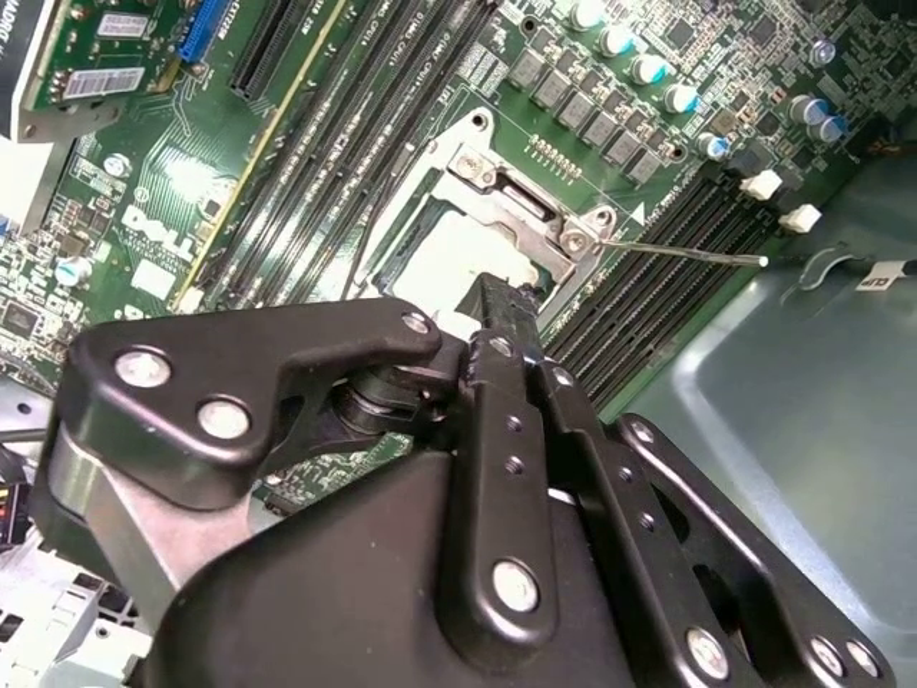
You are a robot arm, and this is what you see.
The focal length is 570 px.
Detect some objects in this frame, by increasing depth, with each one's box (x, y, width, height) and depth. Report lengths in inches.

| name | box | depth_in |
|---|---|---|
| green expansion card | [32, 0, 157, 109] | 5.1 |
| blue connector | [178, 0, 53, 63] | 6.5 |
| black memory slot | [229, 0, 86, 100] | 6.5 |
| black memory slot | [292, 1, 205, 301] | 6.9 |
| blue capacitor | [630, 54, 39, 31] | 6.9 |
| white plastic connector | [741, 169, 41, 32] | 7.1 |
| blue capacitor | [789, 95, 41, 31] | 7.2 |
| blue capacitor | [808, 116, 40, 29] | 7.2 |
| blue capacitor | [696, 133, 35, 28] | 7.3 |
| white plastic connector | [779, 204, 43, 30] | 7.4 |
| green expansion card | [0, 0, 917, 414] | 7.4 |
| black memory slot | [231, 0, 195, 298] | 7.6 |
| white plastic connector | [176, 287, 29, 27] | 7.7 |
| black memory slot | [549, 166, 226, 241] | 8.6 |

